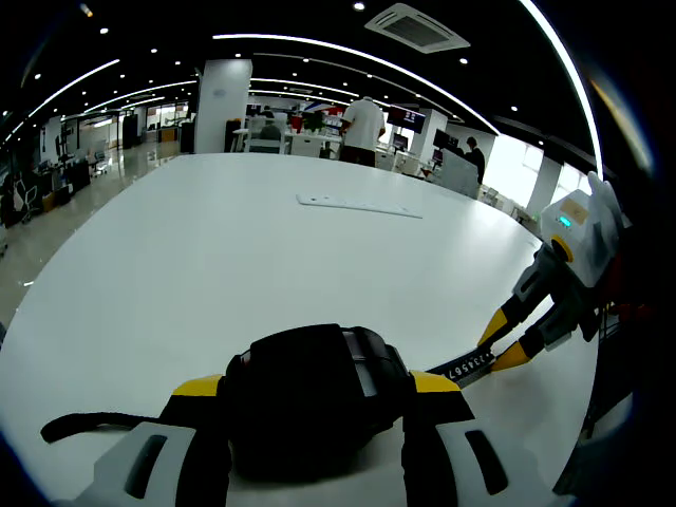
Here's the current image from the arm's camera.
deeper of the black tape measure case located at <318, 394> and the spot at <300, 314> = the spot at <300, 314>
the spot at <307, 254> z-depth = 26.8cm
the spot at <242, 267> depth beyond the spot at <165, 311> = 6.9cm
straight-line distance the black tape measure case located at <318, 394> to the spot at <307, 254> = 20.9cm
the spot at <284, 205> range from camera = 38.0cm
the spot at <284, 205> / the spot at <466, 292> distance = 32.5cm
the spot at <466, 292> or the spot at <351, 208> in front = the spot at <466, 292>
